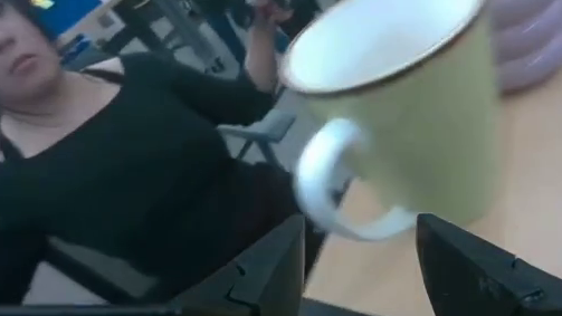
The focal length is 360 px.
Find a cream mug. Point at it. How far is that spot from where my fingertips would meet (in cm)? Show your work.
Where the fingertips would meet: pixel (361, 226), depth ≈ 10.9 cm
Cream mug: pixel (428, 131), depth ≈ 15.6 cm
Forward = object depth − fingertip depth = 15.6 − 10.9 = 4.7 cm
Right of the fingertips ≈ 3.3 cm
Down from the fingertips ≈ -3.3 cm
Total distance = √(forward² + right² + down²) = √(4.7² + 3.3² + (-3.3)²) = 6.6 cm
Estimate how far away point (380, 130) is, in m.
0.156
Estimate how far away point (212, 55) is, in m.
3.176
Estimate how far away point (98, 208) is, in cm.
66.4
